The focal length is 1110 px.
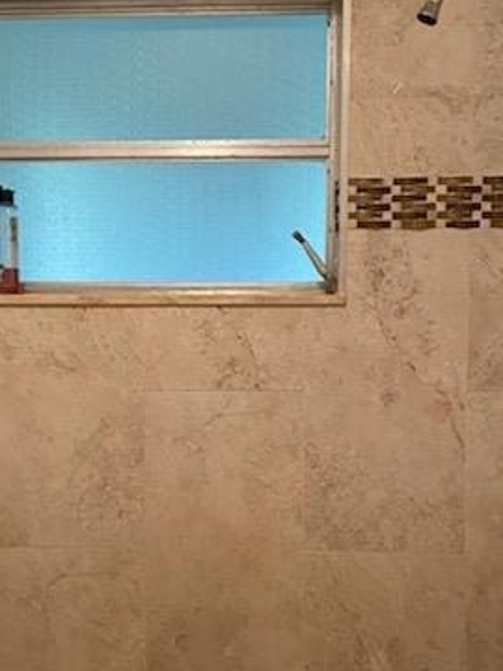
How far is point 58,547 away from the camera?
6.99ft

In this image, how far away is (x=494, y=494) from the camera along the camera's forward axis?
6.81 feet

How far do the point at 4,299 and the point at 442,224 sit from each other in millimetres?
842

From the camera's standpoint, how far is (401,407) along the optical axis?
6.83 ft

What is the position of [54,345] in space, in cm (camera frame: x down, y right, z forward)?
(2, -38, 212)

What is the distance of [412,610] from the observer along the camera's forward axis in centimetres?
209

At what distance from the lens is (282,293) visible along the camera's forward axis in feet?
7.12

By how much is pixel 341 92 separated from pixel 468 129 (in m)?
0.26

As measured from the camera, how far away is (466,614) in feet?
6.83

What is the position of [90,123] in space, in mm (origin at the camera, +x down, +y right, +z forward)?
(-432, -331, 2288)

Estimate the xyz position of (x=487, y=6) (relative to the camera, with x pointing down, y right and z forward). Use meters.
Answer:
(-0.60, 0.43, 2.05)

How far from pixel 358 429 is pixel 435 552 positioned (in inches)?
10.9

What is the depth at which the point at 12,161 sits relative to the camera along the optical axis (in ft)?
7.53

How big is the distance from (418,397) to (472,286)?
0.76 feet

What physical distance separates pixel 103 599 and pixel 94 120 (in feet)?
3.17

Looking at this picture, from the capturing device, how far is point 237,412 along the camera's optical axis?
210cm

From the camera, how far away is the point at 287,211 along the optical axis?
229 centimetres

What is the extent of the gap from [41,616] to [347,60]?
3.97 ft
